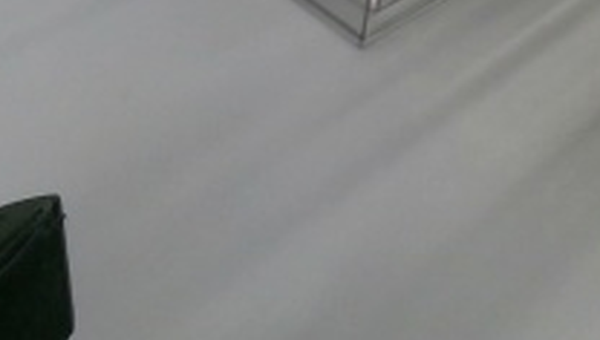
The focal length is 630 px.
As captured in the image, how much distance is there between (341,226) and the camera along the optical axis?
0.186 meters

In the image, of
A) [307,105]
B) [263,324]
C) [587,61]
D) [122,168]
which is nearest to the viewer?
[263,324]

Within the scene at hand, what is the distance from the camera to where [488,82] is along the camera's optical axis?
0.229m

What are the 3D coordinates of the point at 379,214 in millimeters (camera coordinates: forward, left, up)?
(190, -24, -14)

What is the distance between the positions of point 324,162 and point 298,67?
0.147ft

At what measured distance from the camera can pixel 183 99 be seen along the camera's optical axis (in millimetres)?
216

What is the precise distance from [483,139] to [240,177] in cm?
8.2

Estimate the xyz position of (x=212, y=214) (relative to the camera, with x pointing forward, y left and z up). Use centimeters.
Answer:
(18.6, 2.6, -1.3)

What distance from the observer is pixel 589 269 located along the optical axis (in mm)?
181

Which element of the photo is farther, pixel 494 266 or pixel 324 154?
pixel 324 154

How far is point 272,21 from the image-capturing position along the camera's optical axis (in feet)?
0.800

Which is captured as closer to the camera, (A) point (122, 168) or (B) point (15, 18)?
(A) point (122, 168)

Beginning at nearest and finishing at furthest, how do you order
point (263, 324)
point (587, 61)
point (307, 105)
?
point (263, 324)
point (307, 105)
point (587, 61)

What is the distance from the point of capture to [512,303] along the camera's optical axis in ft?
0.567

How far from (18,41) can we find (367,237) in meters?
0.149

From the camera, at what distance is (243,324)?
0.165 metres

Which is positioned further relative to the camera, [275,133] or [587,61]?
[587,61]

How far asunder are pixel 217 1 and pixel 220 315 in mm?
136

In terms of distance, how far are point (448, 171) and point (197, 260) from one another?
0.084m

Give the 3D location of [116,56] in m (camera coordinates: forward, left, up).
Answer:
(0.227, 0.067, 0.042)

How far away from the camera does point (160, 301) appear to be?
0.552 feet

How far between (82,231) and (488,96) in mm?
144

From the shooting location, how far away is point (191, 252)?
0.585ft
